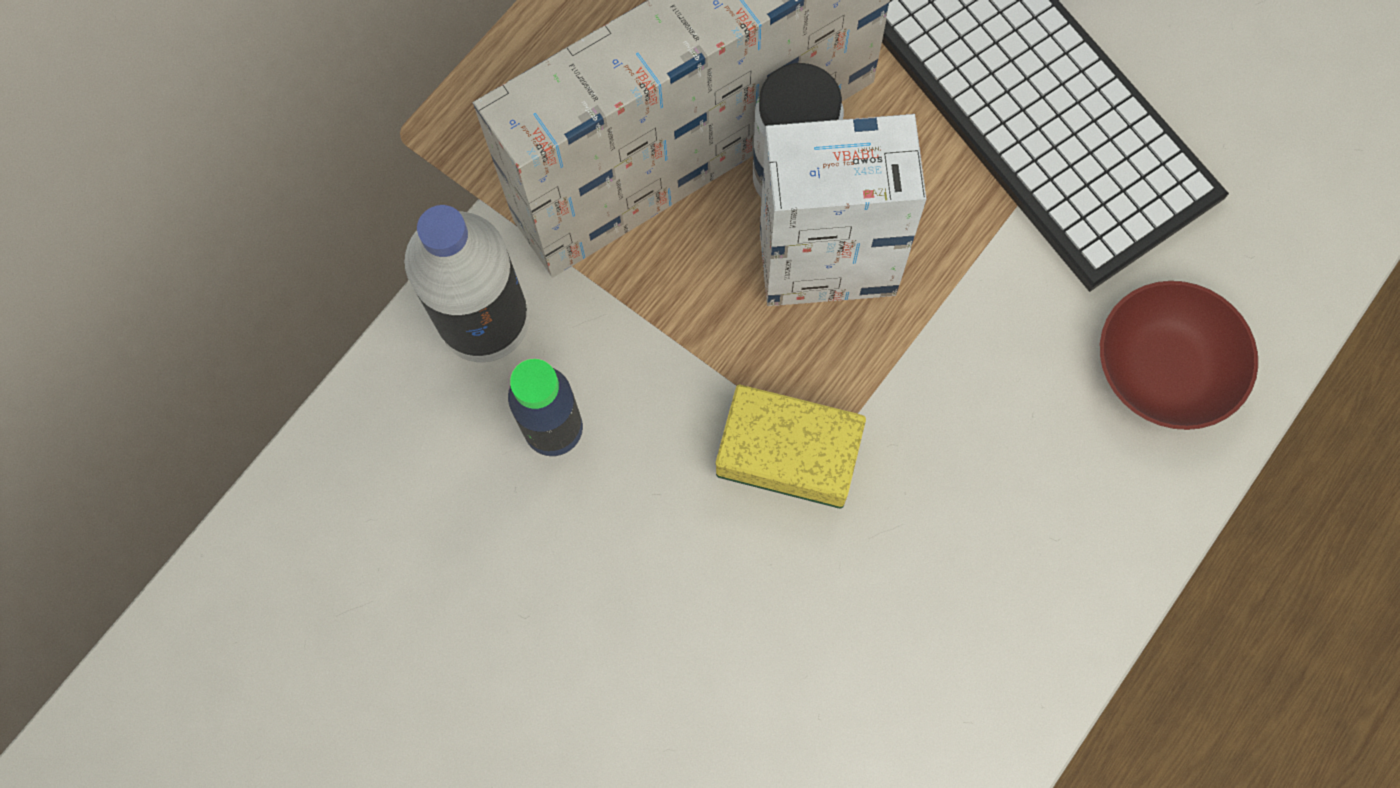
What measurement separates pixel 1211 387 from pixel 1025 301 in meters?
0.145

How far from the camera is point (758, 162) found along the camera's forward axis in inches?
40.99

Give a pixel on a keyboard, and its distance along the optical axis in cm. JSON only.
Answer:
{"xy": [1054, 126], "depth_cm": 108.8}

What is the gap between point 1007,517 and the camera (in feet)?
3.342

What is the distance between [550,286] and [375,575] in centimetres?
24.5

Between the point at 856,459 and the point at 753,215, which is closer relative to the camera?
the point at 856,459

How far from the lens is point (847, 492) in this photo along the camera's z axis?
3.244ft

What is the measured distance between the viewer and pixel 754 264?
1.078 meters

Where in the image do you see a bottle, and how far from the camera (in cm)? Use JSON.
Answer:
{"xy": [544, 408], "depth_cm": 94.9}

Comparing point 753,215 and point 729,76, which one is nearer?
point 729,76

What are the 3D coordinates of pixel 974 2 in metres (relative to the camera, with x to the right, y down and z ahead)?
(0.213, -0.304, 1.123)

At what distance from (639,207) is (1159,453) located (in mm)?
413

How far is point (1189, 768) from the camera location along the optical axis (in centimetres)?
181.9

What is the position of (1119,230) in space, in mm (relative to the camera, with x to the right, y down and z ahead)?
(308, -120, 1062)

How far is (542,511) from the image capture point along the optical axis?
40.39 inches

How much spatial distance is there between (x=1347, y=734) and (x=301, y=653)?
1.394 m

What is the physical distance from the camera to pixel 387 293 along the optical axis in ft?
6.324

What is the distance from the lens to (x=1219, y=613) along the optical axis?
1875 millimetres

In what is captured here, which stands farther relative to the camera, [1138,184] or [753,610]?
[1138,184]
